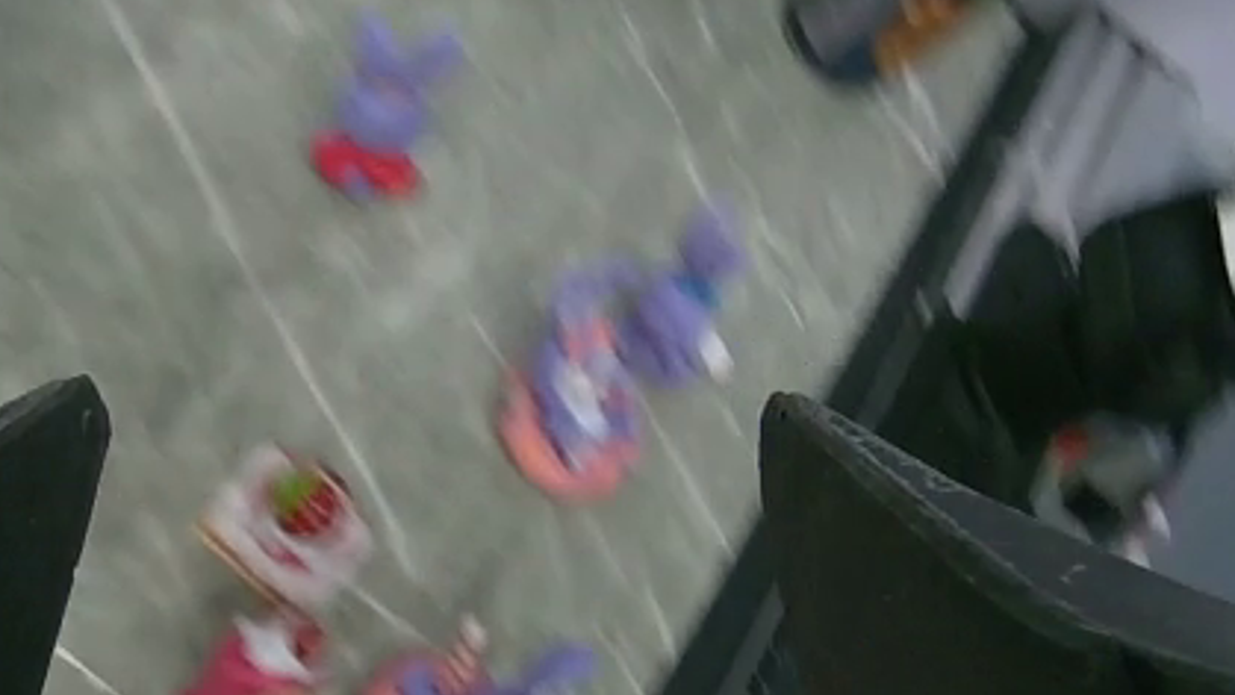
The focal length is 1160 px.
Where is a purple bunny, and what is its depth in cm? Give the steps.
Location: (366, 151)
Edge pixels: (339, 94), (428, 124)
Size in pixels = √((428 - 339)² + (124 - 94)²) = 94 px
Real size ≈ 3.7 cm
Distance from the camera = focal length · real size / size in pixels = 1160 · 3.7 / 94 = 45.7 cm
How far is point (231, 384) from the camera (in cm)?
43.8
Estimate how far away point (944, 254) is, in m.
0.60
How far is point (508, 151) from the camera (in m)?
0.52
